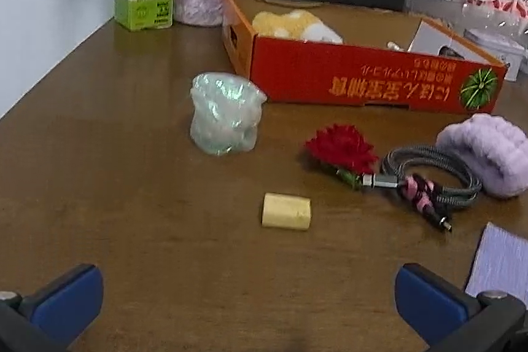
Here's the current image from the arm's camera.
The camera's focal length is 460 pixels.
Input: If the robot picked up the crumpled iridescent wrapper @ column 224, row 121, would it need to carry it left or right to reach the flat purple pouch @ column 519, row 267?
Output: right
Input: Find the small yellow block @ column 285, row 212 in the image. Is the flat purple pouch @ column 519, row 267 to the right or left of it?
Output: right
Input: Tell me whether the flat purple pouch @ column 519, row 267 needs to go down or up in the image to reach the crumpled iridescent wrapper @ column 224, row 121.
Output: up
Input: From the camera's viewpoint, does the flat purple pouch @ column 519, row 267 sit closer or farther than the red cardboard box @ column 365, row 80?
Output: closer
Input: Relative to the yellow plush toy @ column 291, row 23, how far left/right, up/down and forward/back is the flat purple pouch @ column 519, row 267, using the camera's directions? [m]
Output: right: 0.133; down: 0.253; back: 0.315
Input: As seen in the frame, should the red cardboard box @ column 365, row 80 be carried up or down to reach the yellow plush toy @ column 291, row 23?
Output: up
